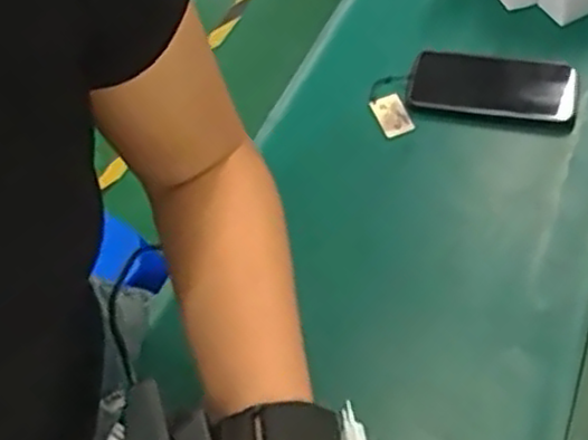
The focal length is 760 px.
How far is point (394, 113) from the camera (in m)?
0.757
